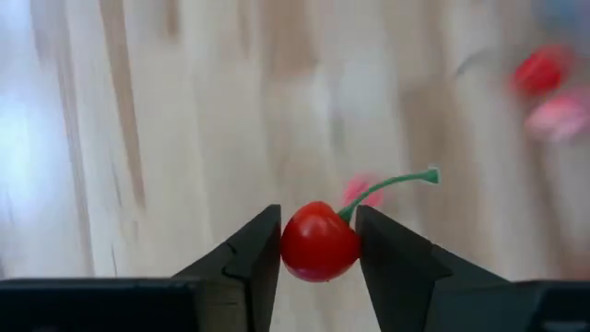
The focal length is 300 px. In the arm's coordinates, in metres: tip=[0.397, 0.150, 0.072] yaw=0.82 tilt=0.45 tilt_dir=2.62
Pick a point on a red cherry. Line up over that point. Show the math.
Red cherry: at (319, 242)
Spot straight below the gripper: (324, 220)
Error right in the image ≈ -0.001 m
Error up in the image ≈ -0.005 m
Image right, in the arm's axes = (cos(yaw), sin(yaw)) = (cos(0.82), sin(0.82)) = (0.682, 0.731)
Image up, in the arm's axes = (-sin(yaw), cos(yaw)) = (-0.731, 0.682)
Move = error right · image right + error up · image up = -0.001 · (0.682, 0.731) + (-0.005) · (-0.731, 0.682) = (0.003, -0.004) m
New position = tip + move = (0.397, 0.150) + (0.003, -0.004) = (0.400, 0.146) m
Length of the move = √(0.003² + (-0.004)²) = 0.005 m
Lined up to begin with (within 0.02 m)? 0.005 < 0.02, so yes
